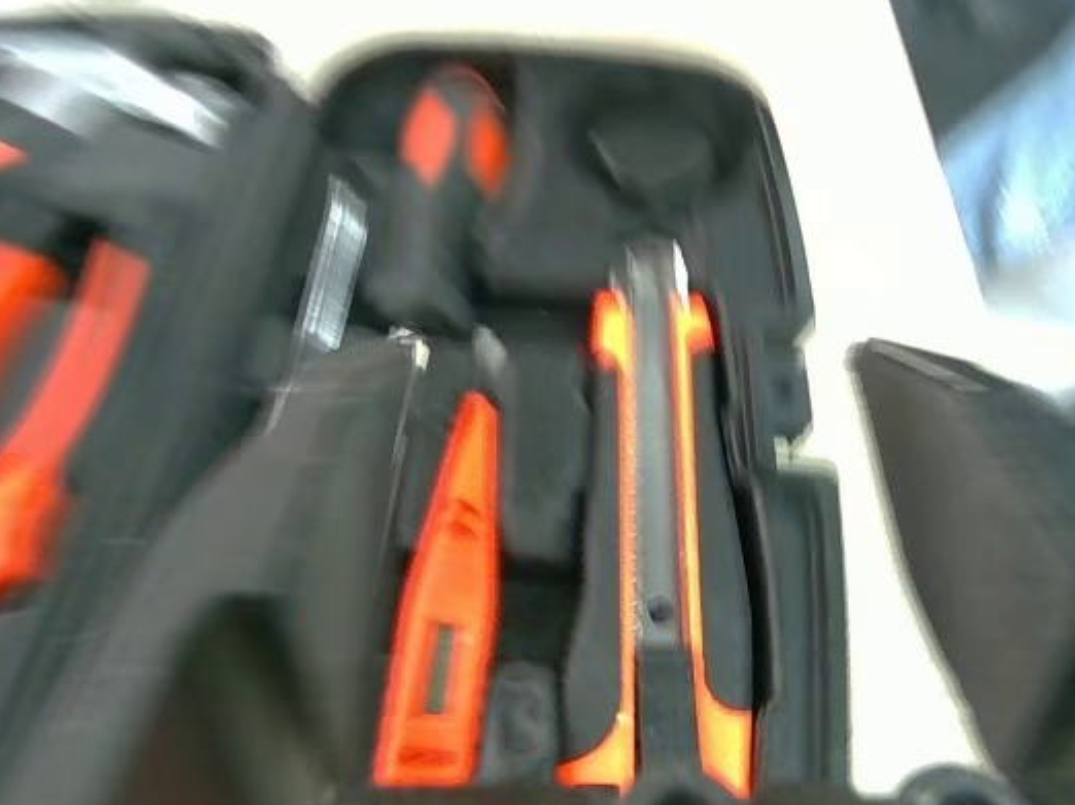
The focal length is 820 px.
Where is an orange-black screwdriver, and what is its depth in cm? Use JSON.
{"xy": [449, 176], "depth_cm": 21.9}
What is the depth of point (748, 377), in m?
0.186
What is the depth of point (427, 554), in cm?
16.4
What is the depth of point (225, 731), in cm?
6.7
